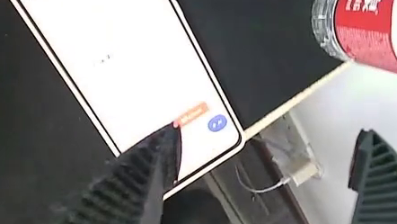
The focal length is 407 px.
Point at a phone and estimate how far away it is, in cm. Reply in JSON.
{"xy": [113, 25], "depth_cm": 23.2}
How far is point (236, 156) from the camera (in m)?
1.173
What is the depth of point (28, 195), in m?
0.242
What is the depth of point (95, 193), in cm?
9.9
